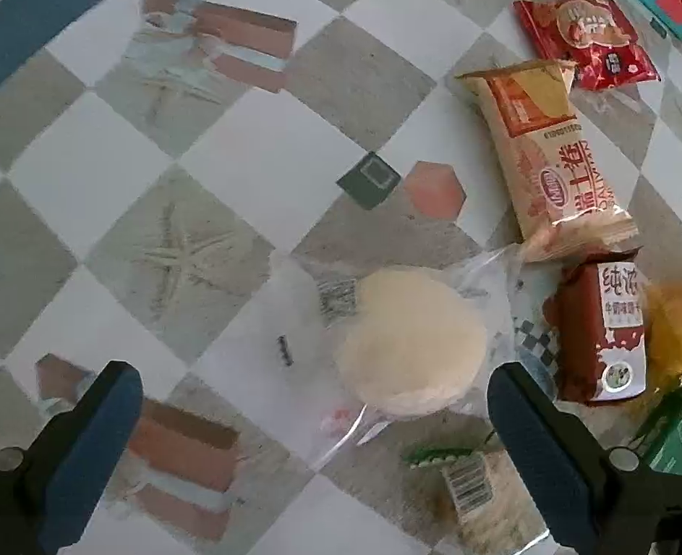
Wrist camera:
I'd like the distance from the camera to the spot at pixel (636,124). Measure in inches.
Looks like 9.4 in.

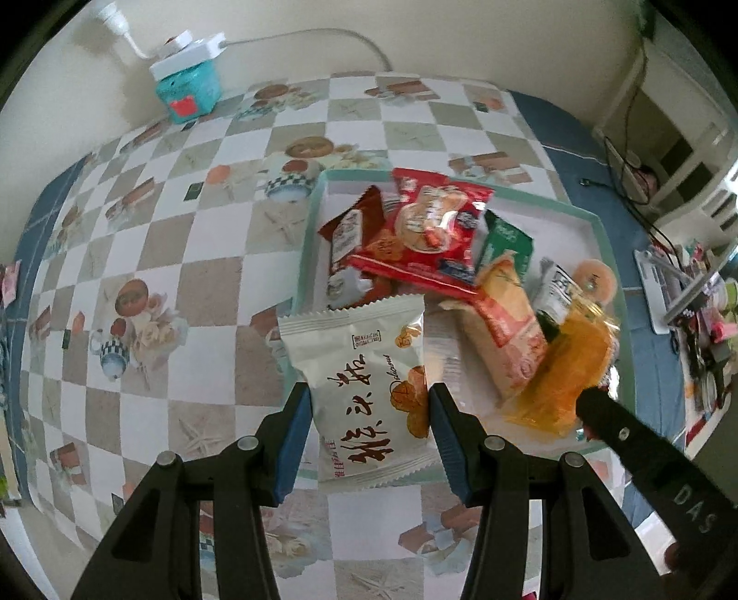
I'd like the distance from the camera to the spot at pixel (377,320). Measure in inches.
Looks like 4.9 in.

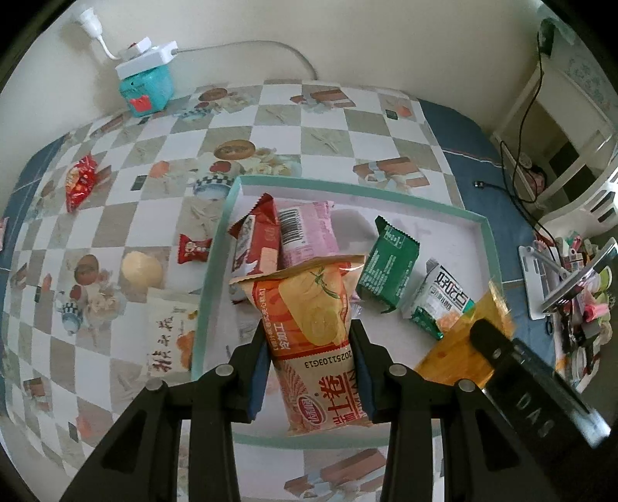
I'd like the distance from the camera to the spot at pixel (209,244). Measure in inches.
Looks like 8.2 in.

